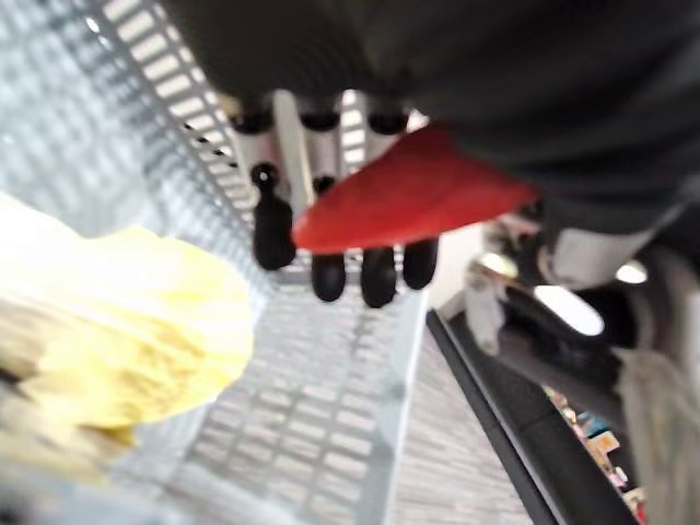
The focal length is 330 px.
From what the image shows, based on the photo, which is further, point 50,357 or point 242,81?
point 50,357

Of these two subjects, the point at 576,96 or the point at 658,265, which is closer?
the point at 576,96

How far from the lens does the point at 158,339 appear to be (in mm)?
143

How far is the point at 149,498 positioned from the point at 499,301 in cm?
13.0

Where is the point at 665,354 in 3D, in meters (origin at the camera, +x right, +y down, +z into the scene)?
(0.073, 0.020, 0.079)

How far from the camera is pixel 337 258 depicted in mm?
115

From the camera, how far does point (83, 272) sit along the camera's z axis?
0.130 meters

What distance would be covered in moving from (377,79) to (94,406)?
0.163 metres

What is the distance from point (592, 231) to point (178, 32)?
8.8 centimetres

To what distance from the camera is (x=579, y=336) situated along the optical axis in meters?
0.093

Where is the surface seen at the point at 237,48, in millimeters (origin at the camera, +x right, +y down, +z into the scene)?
(-22, -41, 61)

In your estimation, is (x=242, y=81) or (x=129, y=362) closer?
(x=242, y=81)

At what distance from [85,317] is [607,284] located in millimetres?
178

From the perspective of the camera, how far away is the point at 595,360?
0.310ft

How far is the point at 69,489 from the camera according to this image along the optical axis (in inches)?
3.30

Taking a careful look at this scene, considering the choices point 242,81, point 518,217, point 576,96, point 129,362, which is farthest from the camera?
point 129,362

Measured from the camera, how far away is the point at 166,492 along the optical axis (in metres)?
0.135

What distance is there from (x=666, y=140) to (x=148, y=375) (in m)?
0.179

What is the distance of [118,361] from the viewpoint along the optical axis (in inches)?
5.37

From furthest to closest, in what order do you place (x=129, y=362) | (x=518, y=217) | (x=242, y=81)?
1. (x=129, y=362)
2. (x=518, y=217)
3. (x=242, y=81)

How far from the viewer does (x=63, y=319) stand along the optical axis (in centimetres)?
12.4

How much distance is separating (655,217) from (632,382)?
0.049 meters

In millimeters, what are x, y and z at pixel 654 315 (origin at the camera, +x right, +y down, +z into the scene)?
(74, 11, 83)
